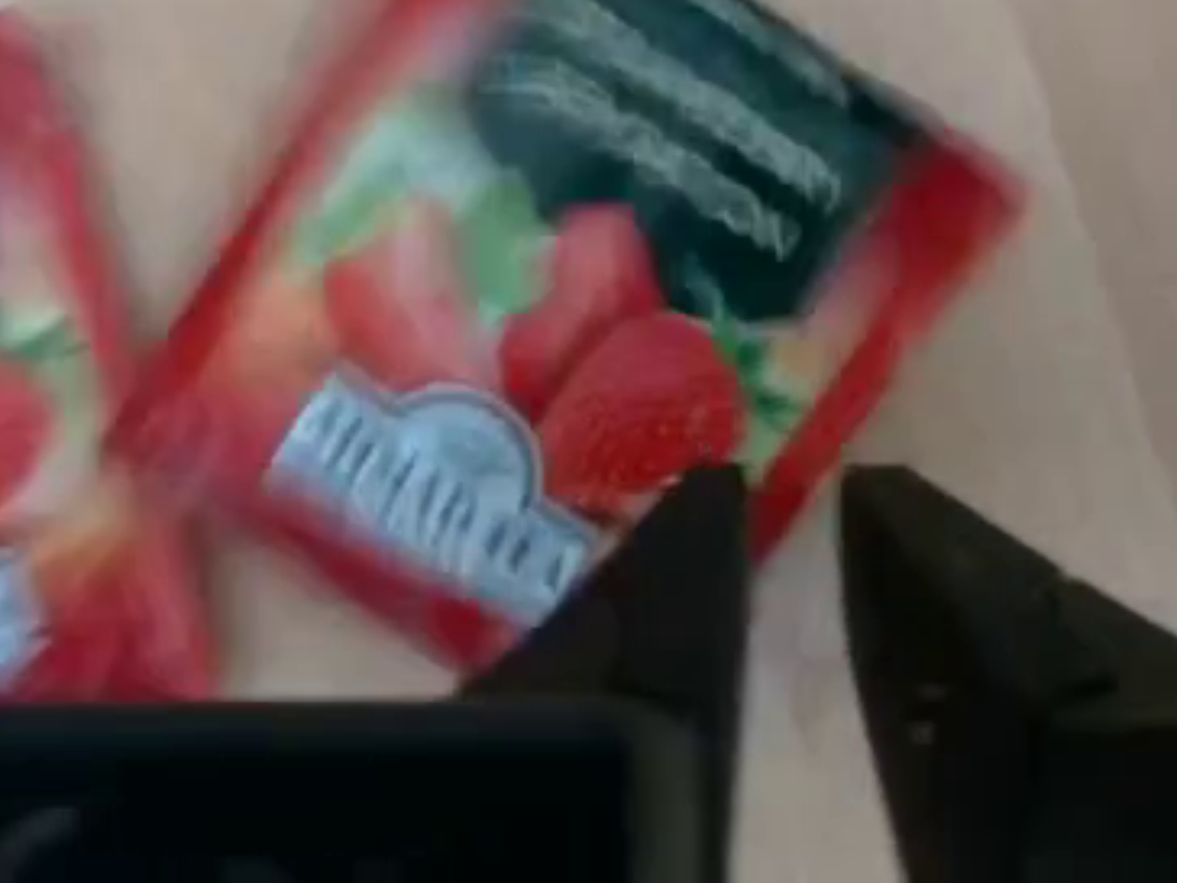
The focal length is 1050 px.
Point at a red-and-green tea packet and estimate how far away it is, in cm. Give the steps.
Location: (596, 257)
Edges: (358, 601), (758, 5)
Apparent size = sqrt((758 - 358)^2 + (601 - 5)^2) = 718 px
Real size: about 7.6 cm
Distance = focal length * real size / apparent size = 1050 * 7.6 / 718 = 11.1 cm
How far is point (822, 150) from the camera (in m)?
0.107
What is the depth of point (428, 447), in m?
0.109
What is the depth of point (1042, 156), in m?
0.115
